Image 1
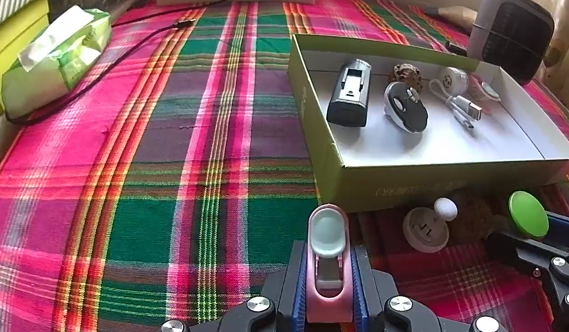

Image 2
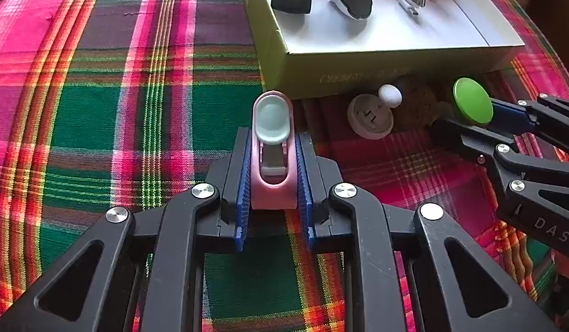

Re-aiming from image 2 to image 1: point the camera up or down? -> up
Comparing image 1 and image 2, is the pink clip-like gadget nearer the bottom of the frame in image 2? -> no
